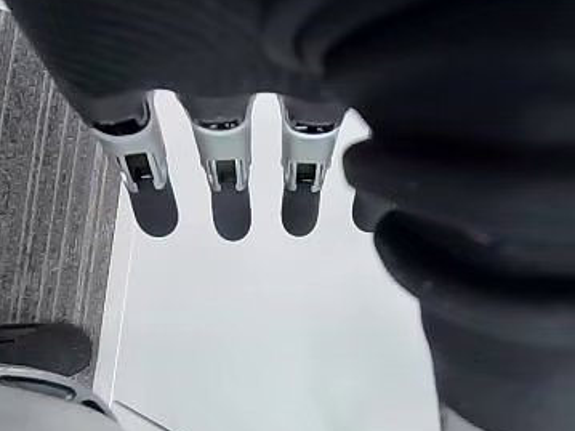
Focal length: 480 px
Input: Range to the point at <225, 396>?
A: 62.0 centimeters
B: 15.8 centimeters
C: 122.7 centimeters
D: 31.3 centimeters
Output: D: 31.3 centimeters
Input: How far is it from the point at <53, 426> over to the point at <90, 294>?
A: 73.2 centimeters
B: 46.4 centimeters
Output: B: 46.4 centimeters
Input: For this image, determine the depth of the point at <225, 145>.
A: 26.8 centimeters
B: 42.7 centimeters
C: 16.9 centimeters
Output: C: 16.9 centimeters
Input: What depth would a depth sensor at the camera report for the point at <53, 426>?
A: 44.8 centimeters
B: 84.9 centimeters
C: 23.6 centimeters
D: 12.5 centimeters
Output: D: 12.5 centimeters
Input: what is distance of the point at <223, 13> to the camera
A: 14.3 centimeters
B: 6.7 centimeters
Output: B: 6.7 centimeters
